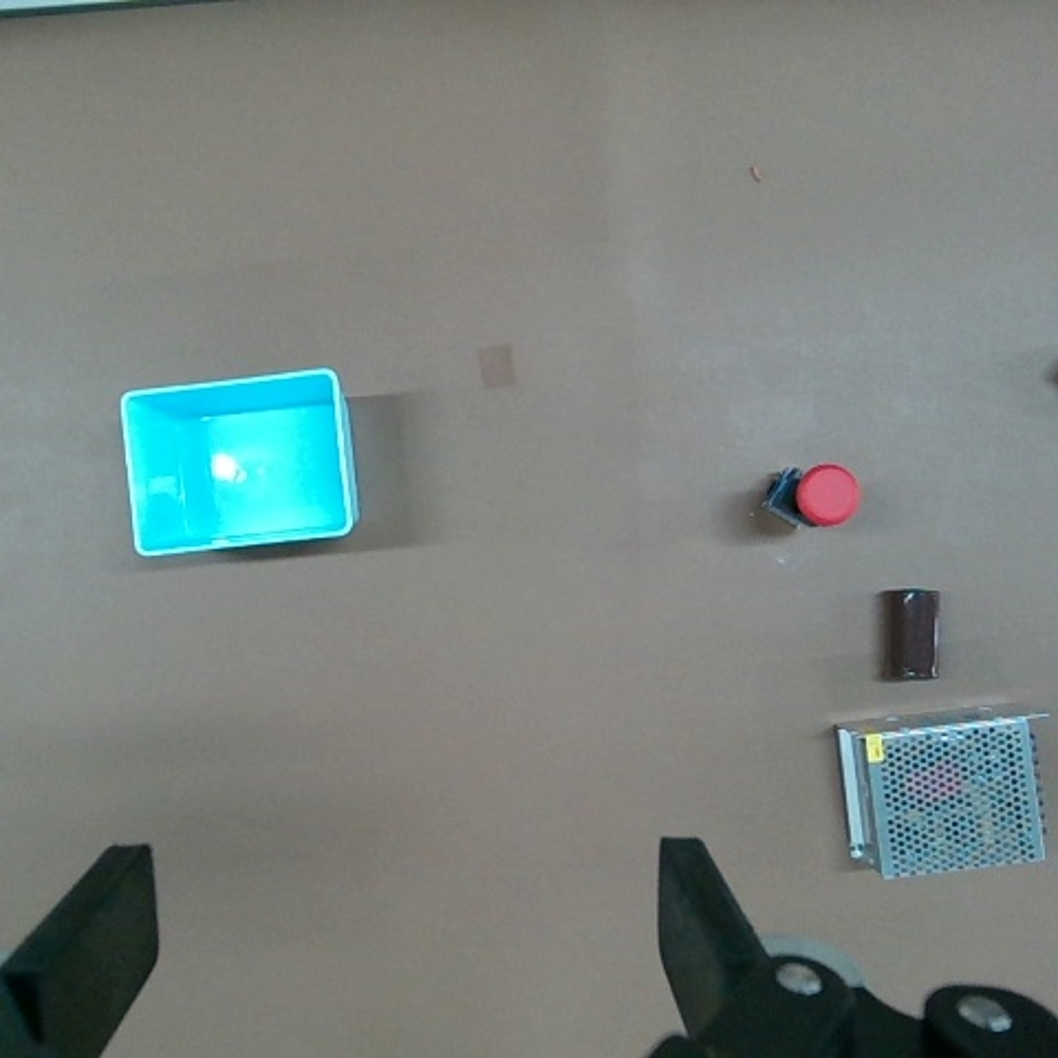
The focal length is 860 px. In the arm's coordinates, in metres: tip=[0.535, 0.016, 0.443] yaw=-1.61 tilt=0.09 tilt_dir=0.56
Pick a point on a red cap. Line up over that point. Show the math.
Red cap: pixel (827, 490)
Where the gripper would land: (485, 618)
Offset right in the image ≈ 0.216 m
Offset up in the image ≈ 0.085 m
Image right, in the arm's axes = (cos(yaw), sin(yaw)) = (cos(-1.61), sin(-1.61)) = (-0.039, -0.999)
Image up, in the arm's axes = (-sin(yaw), cos(yaw)) = (0.999, -0.039)
Move = offset right · image right + offset up · image up = 0.216 · (-0.039, -0.999) + 0.085 · (0.999, -0.039) = (0.076, -0.219) m
New position = tip + move = (0.535, 0.016) + (0.076, -0.219) = (0.611, -0.203) m
Distance to move = √(0.076² + (-0.219)²) = 0.232 m
Lined up before moving (within 0.02 m)? 0.232 ≥ 0.02, so no
